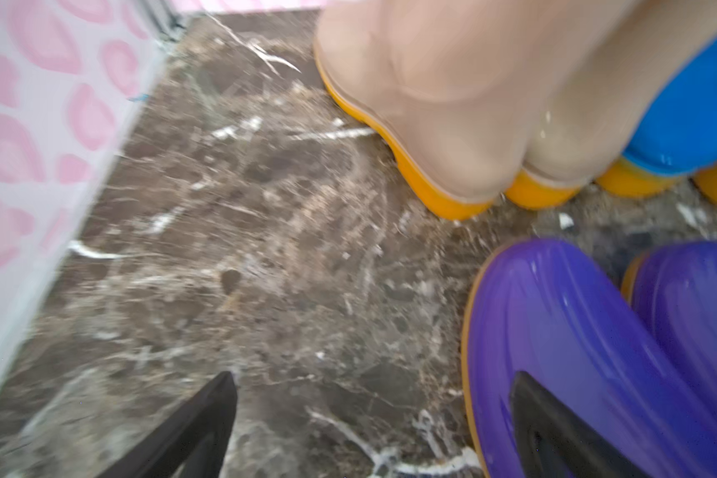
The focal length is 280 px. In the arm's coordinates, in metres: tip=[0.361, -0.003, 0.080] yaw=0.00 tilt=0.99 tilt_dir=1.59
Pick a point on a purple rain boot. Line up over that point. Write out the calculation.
Purple rain boot: pixel (700, 291)
Going straight down, the gripper lands at: (375, 391)
Error right in the picture ≈ 0.158 m
Error up in the picture ≈ 0.038 m
Picture right, in the arm's axes = (cos(yaw), sin(yaw)) = (cos(0.00), sin(0.00)) = (1.000, 0.000)
Picture up, in the arm's axes = (-sin(yaw), cos(yaw)) = (0.000, 1.000)
Move = error right × picture right + error up × picture up = 0.158 × (1.000, 0.000) + 0.038 × (0.000, 1.000) = (0.158, 0.038) m
Target = tip + move = (0.361, -0.003) + (0.158, 0.038) = (0.519, 0.035) m
Distance to move = √(0.158² + 0.038²) = 0.163 m
Lined up before moving (within 0.02 m)? 0.163 ≥ 0.02, so no
